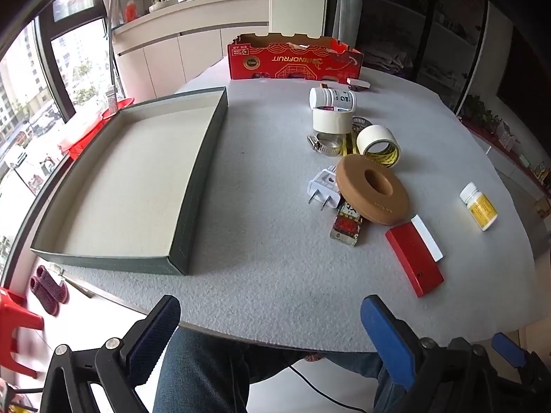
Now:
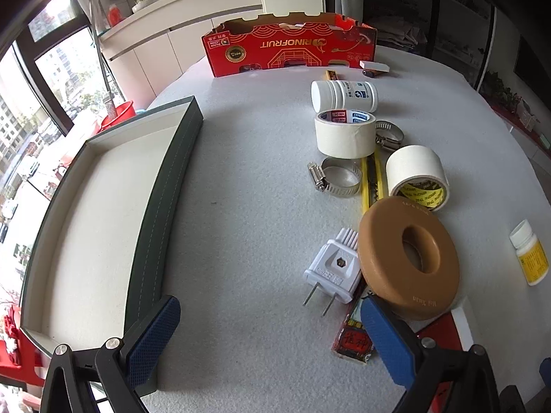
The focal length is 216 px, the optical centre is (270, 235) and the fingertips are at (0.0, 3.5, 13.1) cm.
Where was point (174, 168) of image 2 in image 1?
[214, 131]
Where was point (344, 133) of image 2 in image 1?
[331, 117]
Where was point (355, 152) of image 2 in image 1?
[338, 129]
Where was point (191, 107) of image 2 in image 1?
[224, 94]
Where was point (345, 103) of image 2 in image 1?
[333, 103]
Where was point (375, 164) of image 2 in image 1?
[351, 141]
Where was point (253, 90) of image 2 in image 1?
[264, 91]
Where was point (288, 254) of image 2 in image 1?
[295, 181]
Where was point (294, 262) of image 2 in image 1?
[299, 185]
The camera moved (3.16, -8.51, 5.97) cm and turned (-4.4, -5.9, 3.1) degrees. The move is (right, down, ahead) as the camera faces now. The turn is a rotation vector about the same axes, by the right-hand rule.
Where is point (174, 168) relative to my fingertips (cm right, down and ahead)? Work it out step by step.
Match in image 1: (214, 131)
Lens distortion: noticeable, but triangulation still works here
Without the rotation = (214, 131) rotated by (4.4, 5.9, -3.1) degrees = (229, 115)
Disparity in x = 229 − 174 = 55 px
Pixels from centre = 229 − 270 = -41 px
Depth = (focal length × move right − pixels from centre × move ahead) ÷ disparity = (216 × 3.16 − (-41) × 5.97) ÷ 55 = (682.56 − (-244.77)) ÷ 55 = 927.33 ÷ 55 = 16.9 cm
Right of the camera ≈ -8.3 cm
Down from the camera ≈ -5.9 cm
From the fingertips = (right, down, depth) − fingertips = (-8.3, -5.9, 16.9) − (0.0, 3.5, 13.1) = (-8.3, -9.4, 3.8) cm
Would the fingertips close on that exact spot? no
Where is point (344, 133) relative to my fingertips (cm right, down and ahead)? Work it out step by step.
Match in image 1: (331, 117)
Lens distortion: too large to triangulate
Estimated depth ≈ 14.1 cm
Right of the camera ≈ 5.5 cm
Down from the camera ≈ -7.7 cm
From the fingertips = (right, down, depth) − fingertips = (5.5, -7.7, 14.1) − (0.0, 3.5, 13.1) = (5.5, -11.2, 1.0) cm
Would the fingertips close on that exact spot? no
